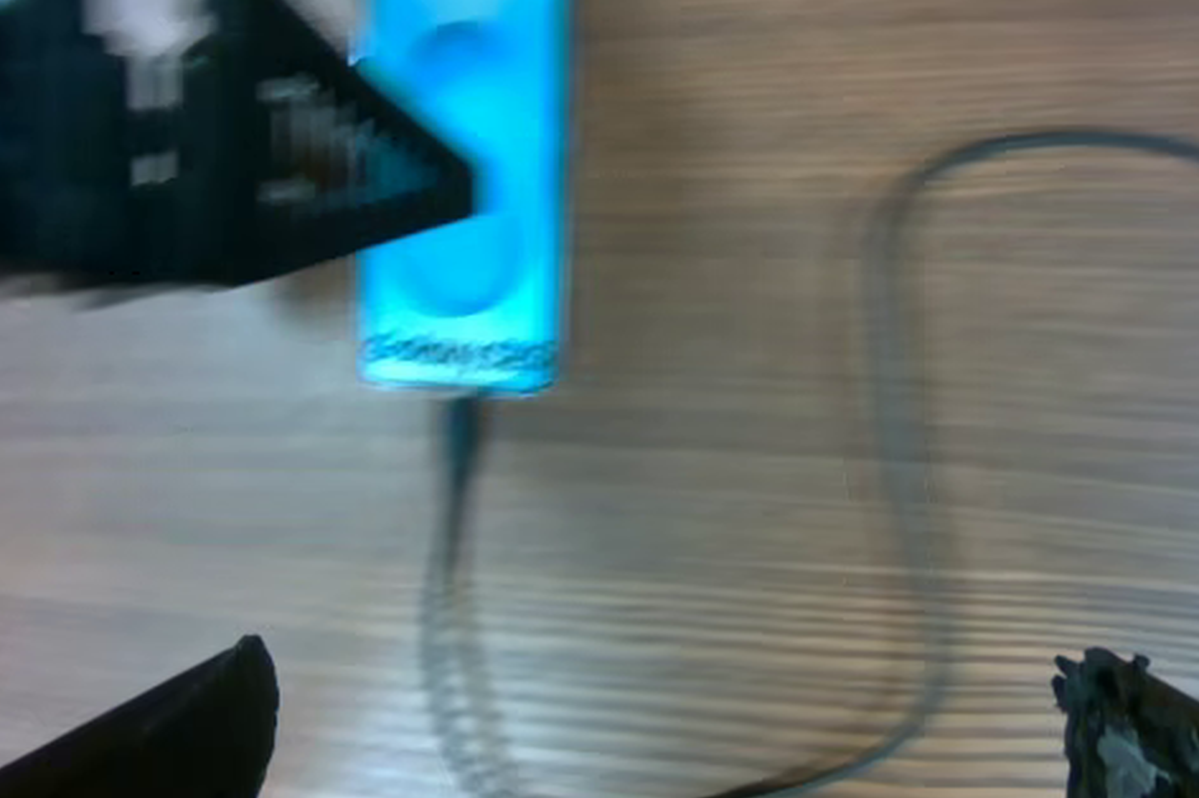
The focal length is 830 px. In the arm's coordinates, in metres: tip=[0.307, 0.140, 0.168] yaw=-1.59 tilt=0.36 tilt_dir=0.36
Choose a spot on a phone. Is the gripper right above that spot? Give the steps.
Phone: at (463, 34)
Going straight down, the gripper lands at: (751, 446)
Gap right in the image ≈ -0.094 m
Gap up in the image ≈ 0.132 m
Image right, in the arm's axes = (cos(yaw), sin(yaw)) = (cos(-1.59), sin(-1.59)) = (-0.019, -1.000)
Image up, in the arm's axes = (-sin(yaw), cos(yaw)) = (1.000, -0.019)
Move = gap right × image right + gap up × image up = -0.094 × (-0.019, -1.000) + 0.132 × (1.000, -0.019) = (0.134, 0.091) m
Target = tip + move = (0.307, 0.140) + (0.134, 0.091) = (0.441, 0.231) m
Distance to move = √(0.134² + 0.091²) = 0.162 m
Lined up (within 0.02 m)? 0.162 ≥ 0.02, so no
